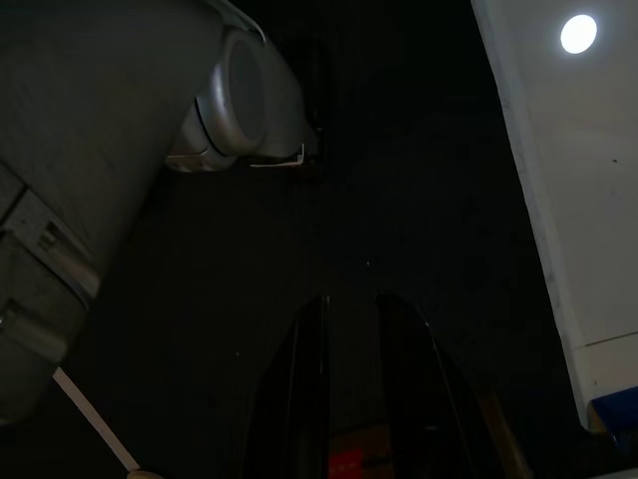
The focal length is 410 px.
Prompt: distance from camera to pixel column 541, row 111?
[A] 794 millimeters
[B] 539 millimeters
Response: B

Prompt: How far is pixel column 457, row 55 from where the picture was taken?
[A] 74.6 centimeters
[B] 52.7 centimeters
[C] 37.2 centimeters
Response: B

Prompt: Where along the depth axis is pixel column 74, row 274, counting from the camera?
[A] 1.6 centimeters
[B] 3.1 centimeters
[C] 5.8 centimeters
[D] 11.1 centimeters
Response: D

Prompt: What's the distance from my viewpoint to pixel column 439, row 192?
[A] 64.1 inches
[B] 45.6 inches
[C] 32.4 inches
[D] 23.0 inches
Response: D

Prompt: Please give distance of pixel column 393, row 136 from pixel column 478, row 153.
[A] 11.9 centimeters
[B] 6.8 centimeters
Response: A

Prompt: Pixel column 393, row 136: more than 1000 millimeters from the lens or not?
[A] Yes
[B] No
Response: B

